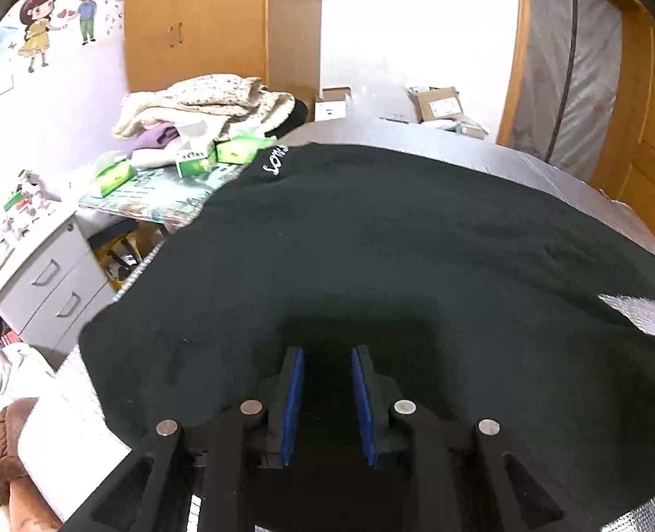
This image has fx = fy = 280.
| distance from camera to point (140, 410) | 0.102 meters |
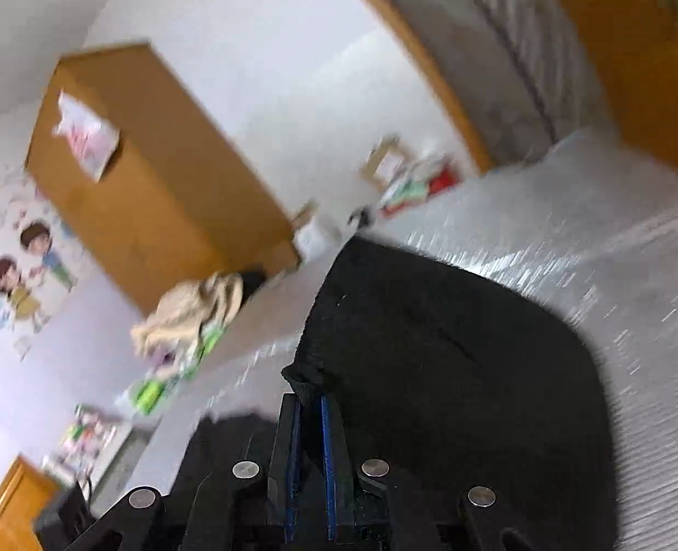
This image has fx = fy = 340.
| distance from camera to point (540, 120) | 1.338 meters |
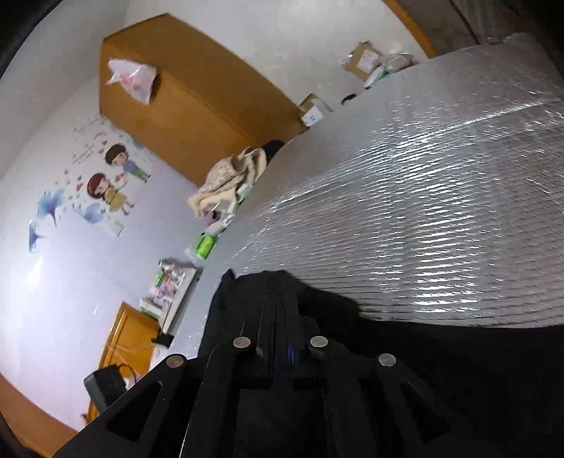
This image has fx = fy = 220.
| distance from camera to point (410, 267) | 0.138 meters |
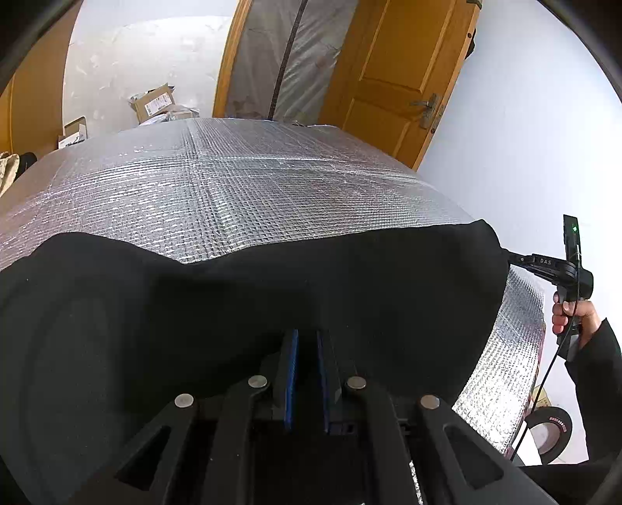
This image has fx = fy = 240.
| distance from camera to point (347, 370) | 0.087 meters |
